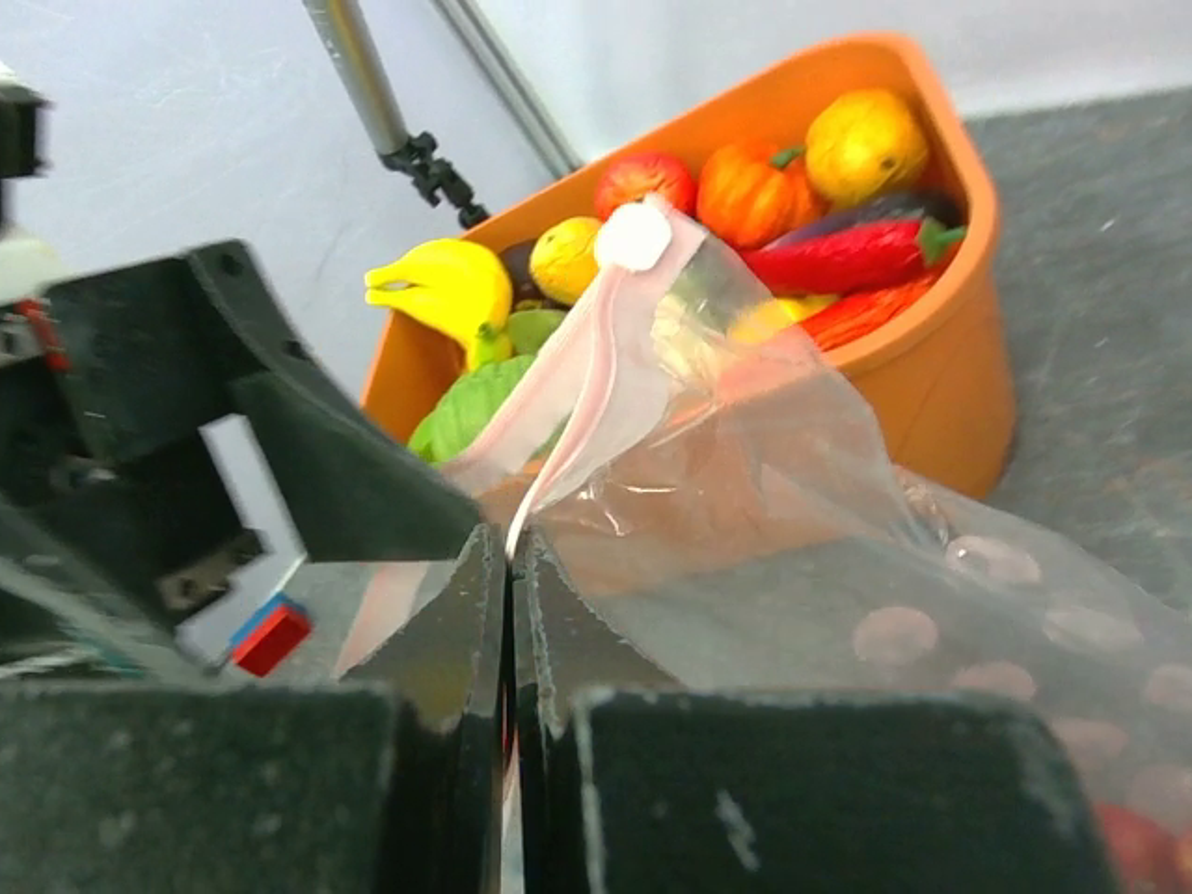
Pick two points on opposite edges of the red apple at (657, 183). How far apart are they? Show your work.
True size: about 6.2 cm
Edges: (599, 187), (696, 182)
Size in pixels = sqrt((696 - 599)^2 + (187 - 182)^2) = 97 px
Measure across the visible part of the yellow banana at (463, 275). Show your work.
True size: about 7.0 cm
Edges: (431, 326), (483, 246)
Size in pixels = sqrt((483 - 431)^2 + (326 - 246)^2) = 95 px
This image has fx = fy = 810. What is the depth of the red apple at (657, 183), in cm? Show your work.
Distance from the camera = focal length * true size / size in pixels = 810 * 6.2 / 97 = 51.8 cm
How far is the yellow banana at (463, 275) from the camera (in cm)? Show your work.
Distance from the camera = focal length * true size / size in pixels = 810 * 7.0 / 95 = 59.7 cm
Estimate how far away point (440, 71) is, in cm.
89.1
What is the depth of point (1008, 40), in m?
0.590
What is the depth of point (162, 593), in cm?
21.8
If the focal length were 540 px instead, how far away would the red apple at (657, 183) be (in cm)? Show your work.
Distance from the camera = focal length * true size / size in pixels = 540 * 6.2 / 97 = 34.5 cm
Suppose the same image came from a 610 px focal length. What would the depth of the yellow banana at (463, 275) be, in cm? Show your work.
Distance from the camera = focal length * true size / size in pixels = 610 * 7.0 / 95 = 44.9 cm
